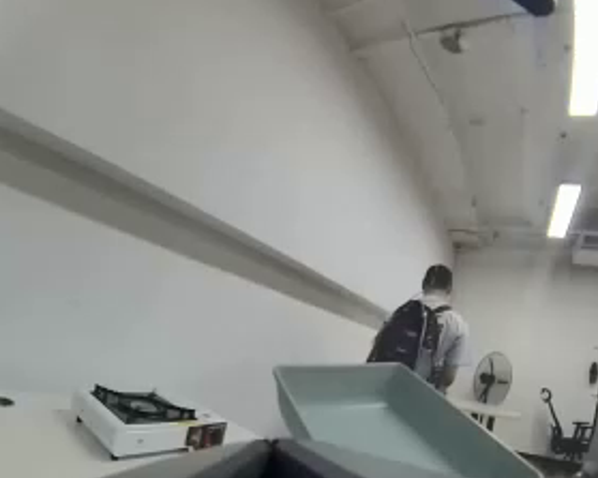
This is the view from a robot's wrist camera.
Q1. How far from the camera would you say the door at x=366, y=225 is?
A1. no door in this image

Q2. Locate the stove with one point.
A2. x=146, y=419

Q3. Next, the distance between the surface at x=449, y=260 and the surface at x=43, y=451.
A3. 214.4 inches

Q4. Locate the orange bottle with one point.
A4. can't see any orange bottle

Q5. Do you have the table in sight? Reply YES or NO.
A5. YES

